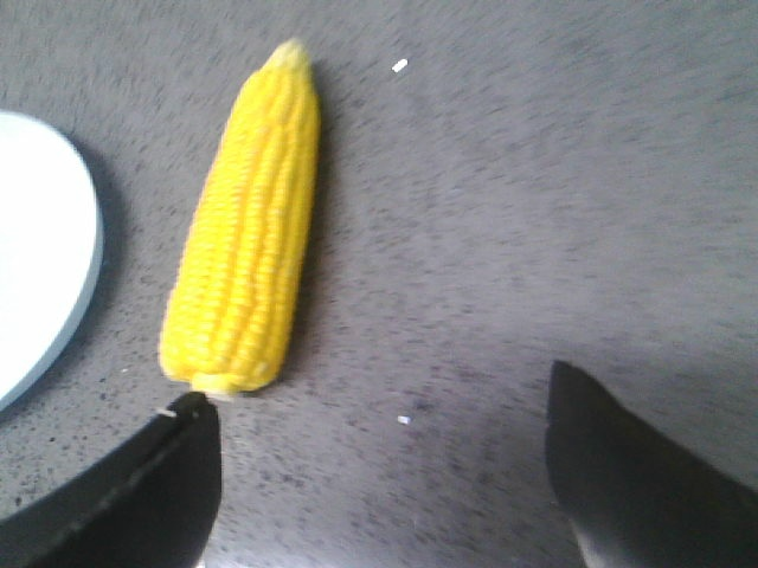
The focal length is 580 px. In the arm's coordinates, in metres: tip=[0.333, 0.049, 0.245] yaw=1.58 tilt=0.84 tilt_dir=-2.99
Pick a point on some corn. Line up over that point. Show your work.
Corn: pixel (227, 324)
Spot straight below the gripper: (444, 499)
Error right in the image ≈ -0.074 m
Error up in the image ≈ 0.061 m
Image right, in the arm's axes = (cos(yaw), sin(yaw)) = (cos(1.58), sin(1.58)) = (-0.009, 1.000)
Image up, in the arm's axes = (-sin(yaw), cos(yaw)) = (-1.000, -0.009)
Move = error right × image right + error up × image up = -0.074 × (-0.009, 1.000) + 0.061 × (-1.000, -0.009) = (-0.060, -0.075) m
New position = tip + move = (0.333, 0.049) + (-0.060, -0.075) = (0.273, -0.026) m
Length of the move = √((-0.060)² + (-0.075)²) = 0.096 m
Already lined up (within 0.02 m)? 0.096 ≥ 0.02, so no
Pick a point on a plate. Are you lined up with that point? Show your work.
Plate: pixel (51, 231)
Spot straight below the gripper: (444, 499)
Error right in the image ≈ -0.191 m
Error up in the image ≈ 0.135 m
Image right, in the arm's axes = (cos(yaw), sin(yaw)) = (cos(1.58), sin(1.58)) = (-0.009, 1.000)
Image up, in the arm's axes = (-sin(yaw), cos(yaw)) = (-1.000, -0.009)
Move = error right × image right + error up × image up = -0.191 × (-0.009, 1.000) + 0.135 × (-1.000, -0.009) = (-0.133, -0.192) m
New position = tip + move = (0.333, 0.049) + (-0.133, -0.192) = (0.200, -0.143) m
Length of the move = √((-0.133)² + (-0.192)²) = 0.234 m
Lined up (within 0.02 m)? 0.234 ≥ 0.02, so no
